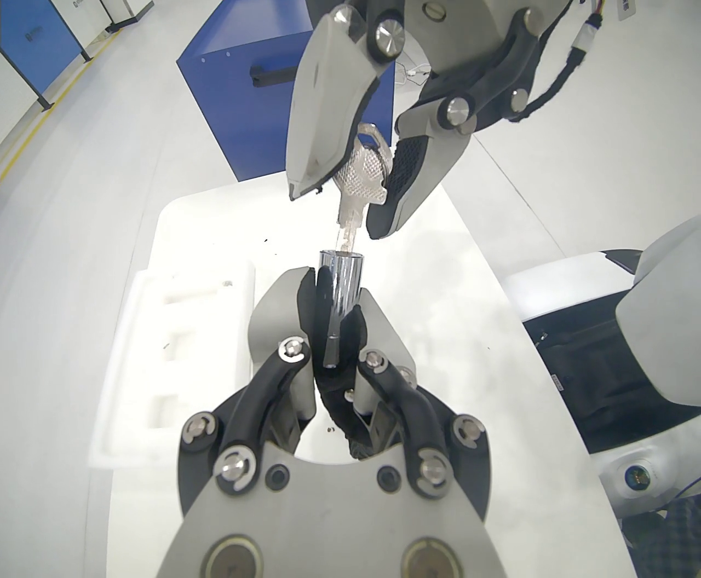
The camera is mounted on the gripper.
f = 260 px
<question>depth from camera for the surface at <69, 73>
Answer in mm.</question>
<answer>Depth: 3121 millimetres.</answer>
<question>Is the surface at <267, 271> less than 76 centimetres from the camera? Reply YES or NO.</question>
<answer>YES</answer>
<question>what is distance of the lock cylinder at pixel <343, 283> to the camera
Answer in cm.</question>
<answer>That's 11.1 centimetres.</answer>
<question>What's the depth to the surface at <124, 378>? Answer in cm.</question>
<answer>Roughly 36.1 centimetres.</answer>
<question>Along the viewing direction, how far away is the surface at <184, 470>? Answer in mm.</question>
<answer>About 61 millimetres.</answer>
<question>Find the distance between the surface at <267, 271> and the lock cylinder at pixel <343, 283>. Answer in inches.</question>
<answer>Roughly 14.7 inches in a straight line.</answer>
